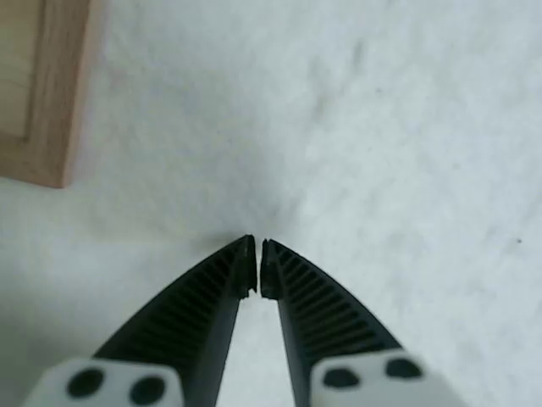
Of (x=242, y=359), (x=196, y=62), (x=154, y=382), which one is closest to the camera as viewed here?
(x=154, y=382)

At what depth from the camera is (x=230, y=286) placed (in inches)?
3.96

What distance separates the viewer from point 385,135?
11.7 cm

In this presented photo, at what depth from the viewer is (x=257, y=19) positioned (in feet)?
0.354

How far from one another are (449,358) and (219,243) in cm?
9.2

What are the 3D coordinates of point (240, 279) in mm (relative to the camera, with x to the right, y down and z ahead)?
(-7, 23, 110)

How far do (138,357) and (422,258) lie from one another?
9.3 cm

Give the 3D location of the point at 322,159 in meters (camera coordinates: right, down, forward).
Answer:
(0.017, -0.012, 0.118)

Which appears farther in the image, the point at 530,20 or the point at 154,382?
the point at 530,20

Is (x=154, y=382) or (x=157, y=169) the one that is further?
(x=157, y=169)

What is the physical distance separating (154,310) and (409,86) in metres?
0.094

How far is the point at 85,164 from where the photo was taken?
0.115 metres

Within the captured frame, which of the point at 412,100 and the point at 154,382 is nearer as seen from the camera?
the point at 154,382

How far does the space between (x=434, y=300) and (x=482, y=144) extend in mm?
54

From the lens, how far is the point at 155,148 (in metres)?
0.115

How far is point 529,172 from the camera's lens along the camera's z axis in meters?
0.122

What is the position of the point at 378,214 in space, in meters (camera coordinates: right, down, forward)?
(0.036, 0.006, 0.124)

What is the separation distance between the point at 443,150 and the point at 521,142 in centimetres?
2.4

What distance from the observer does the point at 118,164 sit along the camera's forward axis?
0.116 meters

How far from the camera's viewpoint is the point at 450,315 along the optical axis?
0.134 metres

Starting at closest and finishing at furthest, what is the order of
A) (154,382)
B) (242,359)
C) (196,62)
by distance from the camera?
(154,382)
(196,62)
(242,359)

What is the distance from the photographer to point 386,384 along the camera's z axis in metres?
0.069

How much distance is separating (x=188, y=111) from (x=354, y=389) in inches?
3.28
